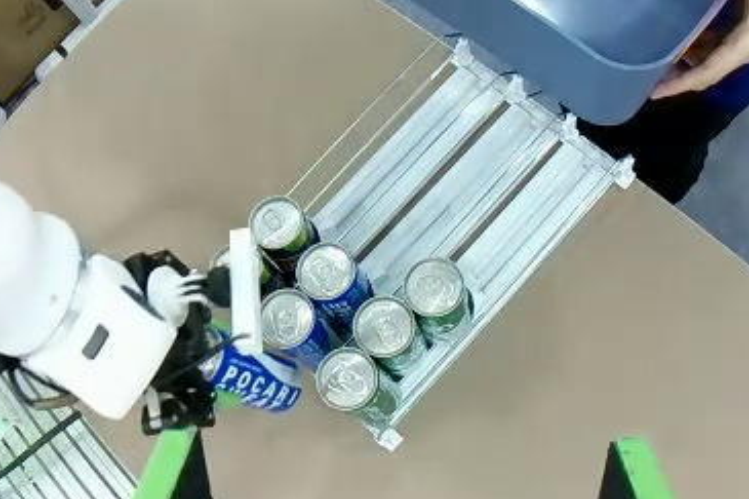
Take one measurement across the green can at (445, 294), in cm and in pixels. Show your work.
Physical size ~ 4.7 cm
Endpoints: (412, 311), (464, 286)
Size in pixels = sqrt((464 - 412)**2 + (311 - 286)**2) = 58 px
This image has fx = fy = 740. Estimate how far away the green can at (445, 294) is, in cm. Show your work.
Distance = focal length * physical size / size in pixels = 740 * 4.7 / 58 = 60.0 cm
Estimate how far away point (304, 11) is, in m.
0.888
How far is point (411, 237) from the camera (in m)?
0.766
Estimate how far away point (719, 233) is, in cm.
162.4
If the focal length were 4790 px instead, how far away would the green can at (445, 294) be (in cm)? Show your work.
Distance = focal length * physical size / size in pixels = 4790 * 4.7 / 58 = 388.2 cm
